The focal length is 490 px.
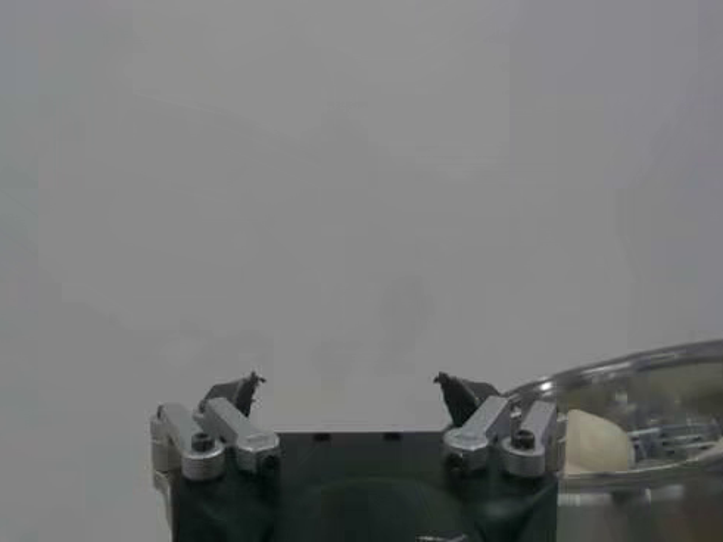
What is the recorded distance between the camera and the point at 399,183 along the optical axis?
2.169 feet

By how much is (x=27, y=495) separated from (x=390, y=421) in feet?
1.533

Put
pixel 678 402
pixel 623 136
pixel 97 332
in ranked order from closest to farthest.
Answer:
1. pixel 678 402
2. pixel 97 332
3. pixel 623 136

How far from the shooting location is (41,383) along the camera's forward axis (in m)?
0.572

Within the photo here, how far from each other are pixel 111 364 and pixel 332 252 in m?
0.315

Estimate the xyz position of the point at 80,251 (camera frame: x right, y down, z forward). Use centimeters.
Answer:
(-35.8, -2.5, 58.8)

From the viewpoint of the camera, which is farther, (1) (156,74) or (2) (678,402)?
(1) (156,74)

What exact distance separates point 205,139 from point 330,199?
0.598ft

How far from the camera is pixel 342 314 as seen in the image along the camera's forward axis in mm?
638

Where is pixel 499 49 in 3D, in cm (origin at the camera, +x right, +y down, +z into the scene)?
(19.4, -31.2, 69.8)

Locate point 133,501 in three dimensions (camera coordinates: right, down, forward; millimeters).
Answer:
(-289, 291, 587)

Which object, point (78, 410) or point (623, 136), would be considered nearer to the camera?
point (78, 410)

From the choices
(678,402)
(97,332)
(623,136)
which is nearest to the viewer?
(678,402)

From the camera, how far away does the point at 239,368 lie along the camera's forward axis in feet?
1.985

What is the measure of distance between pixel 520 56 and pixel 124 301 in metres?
0.636

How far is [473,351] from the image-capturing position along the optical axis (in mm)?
658

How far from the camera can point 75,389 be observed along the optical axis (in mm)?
578

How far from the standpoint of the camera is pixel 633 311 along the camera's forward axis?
69.3 centimetres

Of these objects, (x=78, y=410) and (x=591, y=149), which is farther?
(x=591, y=149)

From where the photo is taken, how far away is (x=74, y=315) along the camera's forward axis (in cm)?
58.2

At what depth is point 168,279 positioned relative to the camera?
60.4cm

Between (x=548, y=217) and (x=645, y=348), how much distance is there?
0.223m

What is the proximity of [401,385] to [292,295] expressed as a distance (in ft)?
0.609
